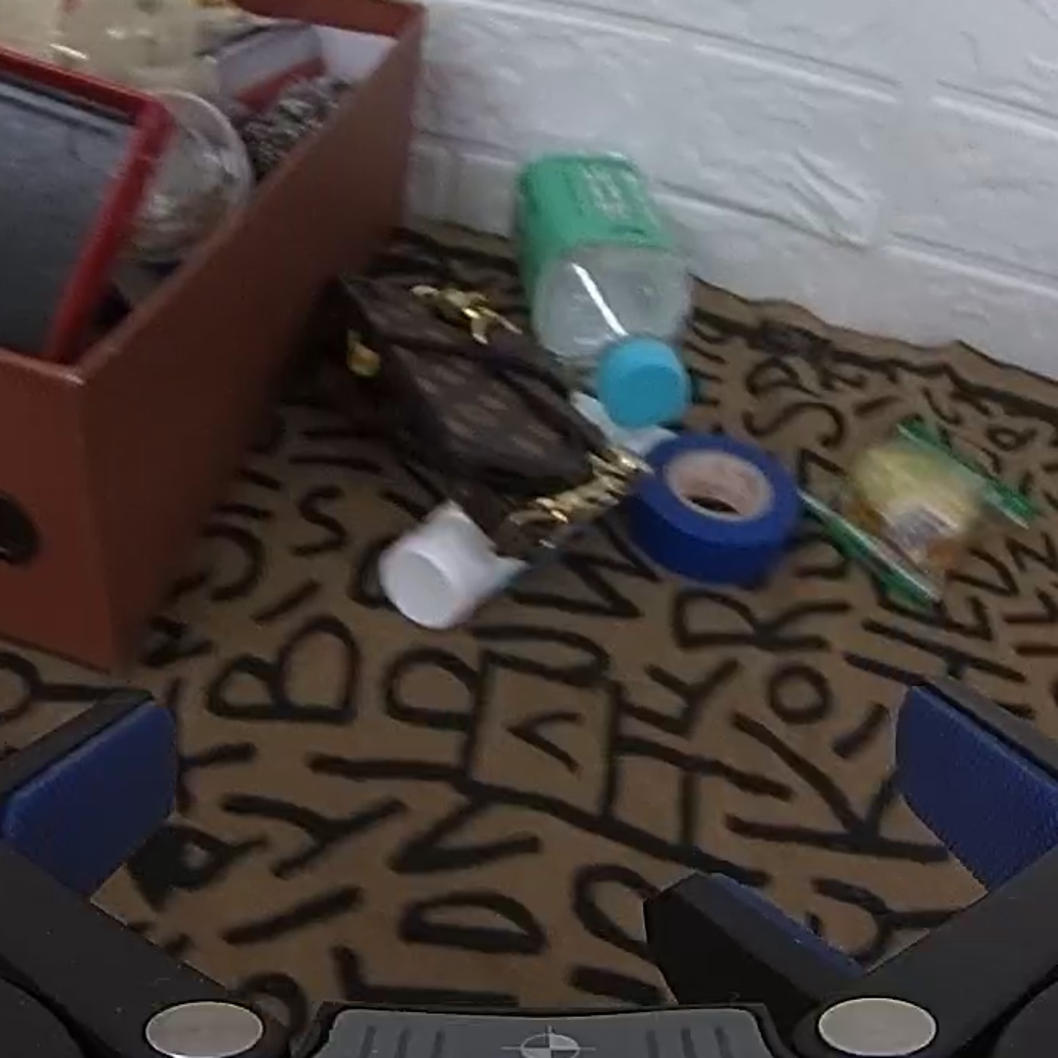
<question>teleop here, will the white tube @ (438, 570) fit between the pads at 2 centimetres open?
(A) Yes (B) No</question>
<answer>(B)</answer>
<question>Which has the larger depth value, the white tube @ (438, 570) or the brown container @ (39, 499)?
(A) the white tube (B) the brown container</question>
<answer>(A)</answer>
